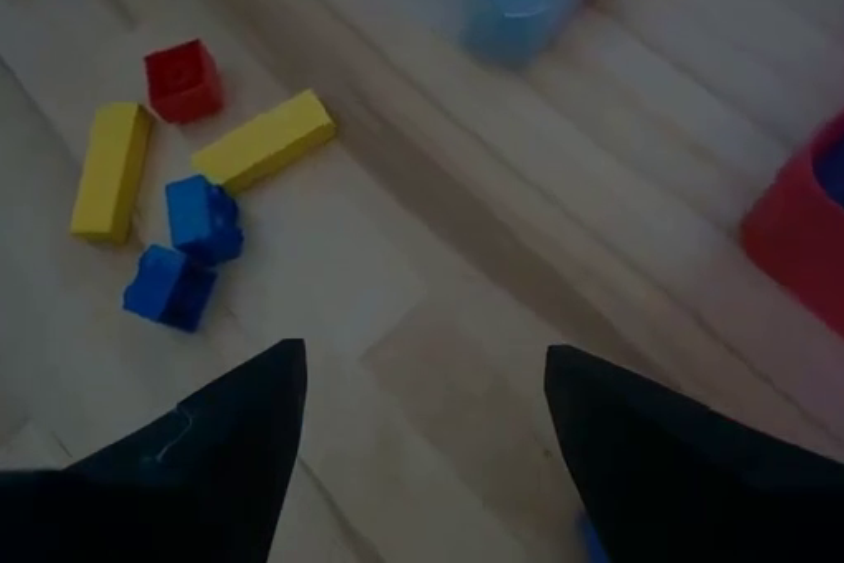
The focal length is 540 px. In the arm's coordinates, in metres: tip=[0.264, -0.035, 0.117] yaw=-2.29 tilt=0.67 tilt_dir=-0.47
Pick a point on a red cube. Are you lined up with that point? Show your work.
Red cube: at (184, 81)
Going straight down, the gripper lands at: (464, 394)
Offset right in the picture: about -0.137 m
Offset up in the picture: about 0.158 m
Picture right, in the arm's axes = (cos(yaw), sin(yaw)) = (cos(-2.29), sin(-2.29)) = (-0.659, -0.752)
Picture up, in the arm's axes = (-sin(yaw), cos(yaw)) = (0.752, -0.659)
Move = offset right * picture right + offset up * picture up = -0.137 * (-0.659, -0.752) + 0.158 * (0.752, -0.659) = (0.209, -0.001) m
New position = tip + move = (0.264, -0.035) + (0.209, -0.001) = (0.473, -0.036) m
Length of the move = sqrt(0.209^2 + (-0.001)^2) = 0.209 m
Lined up (within 0.02 m)? 0.209 >= 0.02, so no
